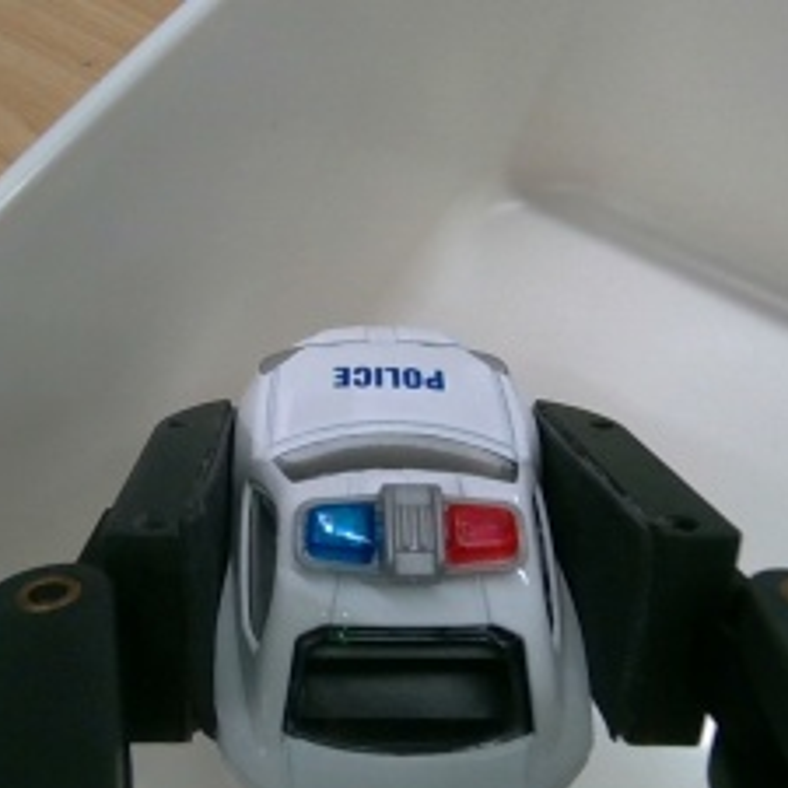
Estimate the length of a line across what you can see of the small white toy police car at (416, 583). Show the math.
Real size ≈ 3.6 cm
Endpoints: (229, 583), (562, 583)
Size in pixels = 562 - 229 = 333 px
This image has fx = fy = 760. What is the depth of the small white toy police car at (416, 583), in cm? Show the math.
Distance = focal length * real size / size in pixels = 760 * 3.6 / 333 = 8.2 cm
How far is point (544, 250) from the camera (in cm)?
17.8
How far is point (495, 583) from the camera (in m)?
0.077
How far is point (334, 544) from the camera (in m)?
0.077
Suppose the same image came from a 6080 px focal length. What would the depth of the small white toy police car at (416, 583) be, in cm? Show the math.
Distance = focal length * real size / size in pixels = 6080 * 3.6 / 333 = 65.7 cm
